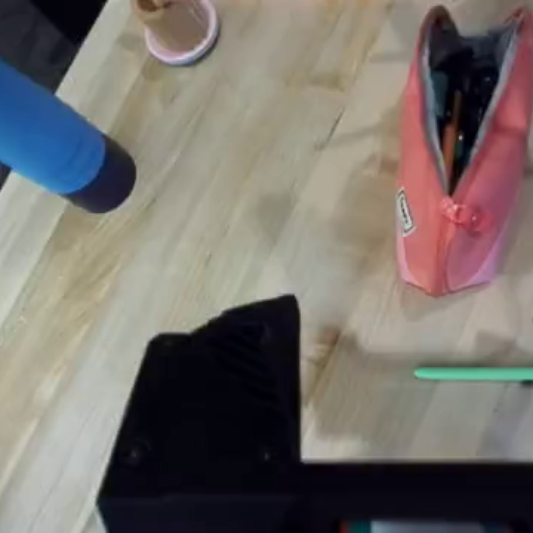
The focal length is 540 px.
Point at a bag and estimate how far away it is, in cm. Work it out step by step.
Position in the image: (470, 83)
Endpoints: (457, 289), (471, 37)
Apparent span = √((471 − 457)² + (289 − 37)²) = 252 px
Real span ≈ 22.0 cm
Distance from the camera = focal length × real span ÷ apparent span = 540 × 22.0 ÷ 252 = 47.1 cm
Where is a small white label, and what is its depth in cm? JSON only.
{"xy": [404, 212], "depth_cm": 43.5}
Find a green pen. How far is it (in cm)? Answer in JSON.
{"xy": [427, 372], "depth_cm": 44.5}
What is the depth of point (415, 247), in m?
0.426
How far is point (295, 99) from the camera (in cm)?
53.4
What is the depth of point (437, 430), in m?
0.438
